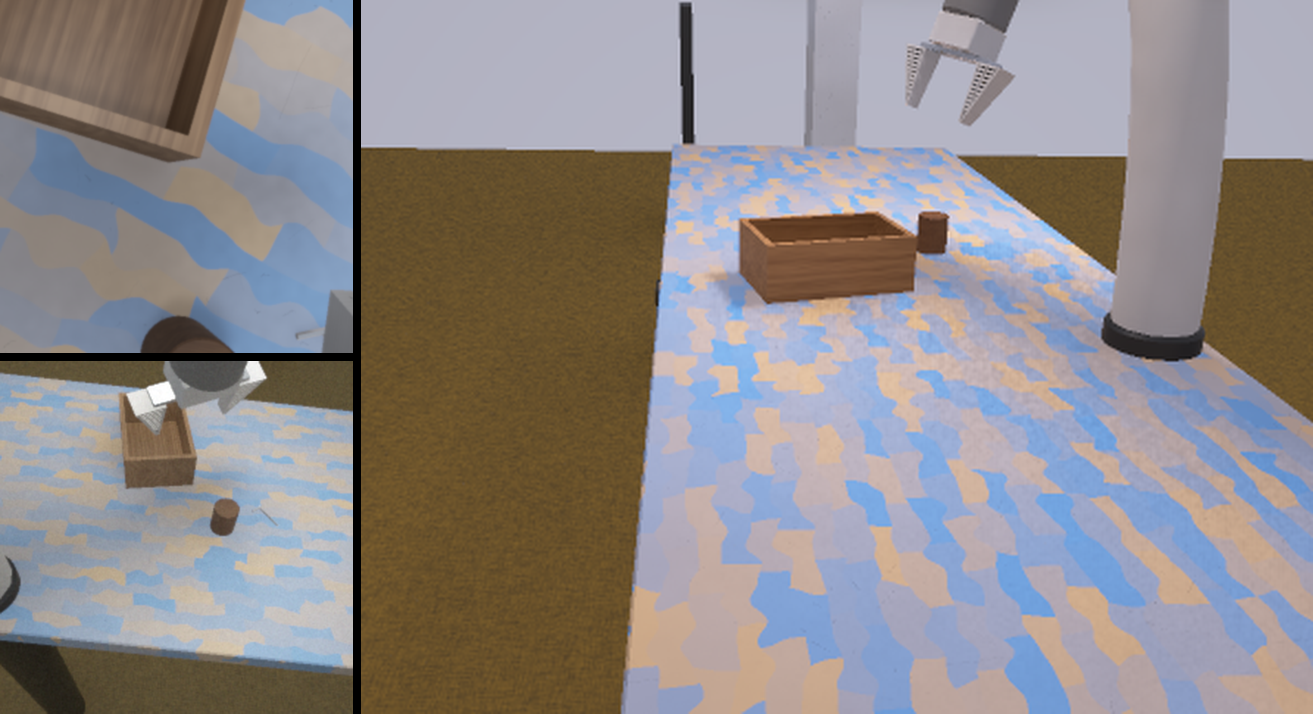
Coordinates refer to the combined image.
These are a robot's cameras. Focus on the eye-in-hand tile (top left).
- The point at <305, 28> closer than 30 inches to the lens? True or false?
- True
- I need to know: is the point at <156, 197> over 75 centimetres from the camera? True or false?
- False
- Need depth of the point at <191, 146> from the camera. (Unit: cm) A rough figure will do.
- 25 centimetres
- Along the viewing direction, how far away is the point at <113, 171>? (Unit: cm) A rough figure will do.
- 30 centimetres
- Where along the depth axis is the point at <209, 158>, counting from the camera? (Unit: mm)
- 314 millimetres
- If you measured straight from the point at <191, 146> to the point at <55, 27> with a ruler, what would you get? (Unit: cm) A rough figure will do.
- 10 centimetres
